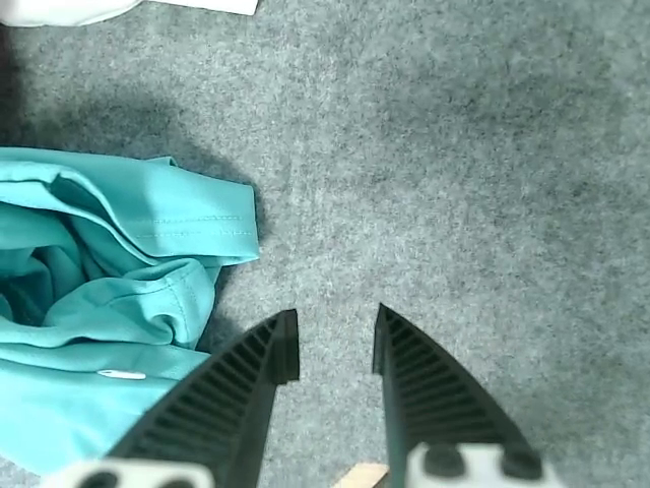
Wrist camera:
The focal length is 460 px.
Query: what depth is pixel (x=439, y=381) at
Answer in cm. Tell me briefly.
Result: 9.7 cm or so.
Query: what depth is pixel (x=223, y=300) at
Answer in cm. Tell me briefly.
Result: 23.0 cm or so.
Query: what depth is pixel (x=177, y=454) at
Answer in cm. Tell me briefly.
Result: 7.9 cm or so.
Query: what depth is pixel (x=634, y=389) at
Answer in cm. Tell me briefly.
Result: 23.2 cm or so.
